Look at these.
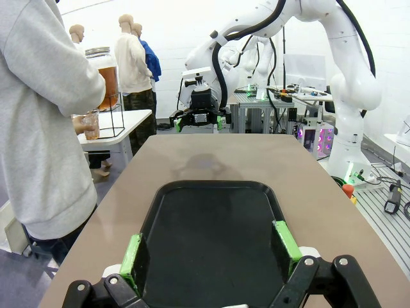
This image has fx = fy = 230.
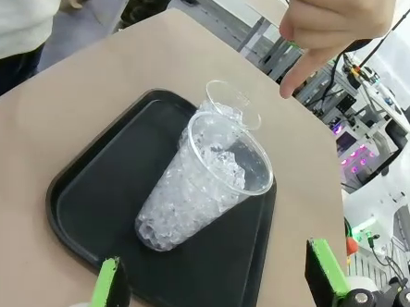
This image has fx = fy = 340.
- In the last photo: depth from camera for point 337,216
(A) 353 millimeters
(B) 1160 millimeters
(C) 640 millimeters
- (C)
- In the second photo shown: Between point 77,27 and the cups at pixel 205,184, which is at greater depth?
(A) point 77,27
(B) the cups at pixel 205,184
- (A)
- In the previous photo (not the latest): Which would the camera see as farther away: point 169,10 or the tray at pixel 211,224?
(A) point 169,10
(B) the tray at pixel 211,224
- (A)
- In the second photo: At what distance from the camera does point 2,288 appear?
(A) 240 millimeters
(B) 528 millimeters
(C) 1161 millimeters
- (A)
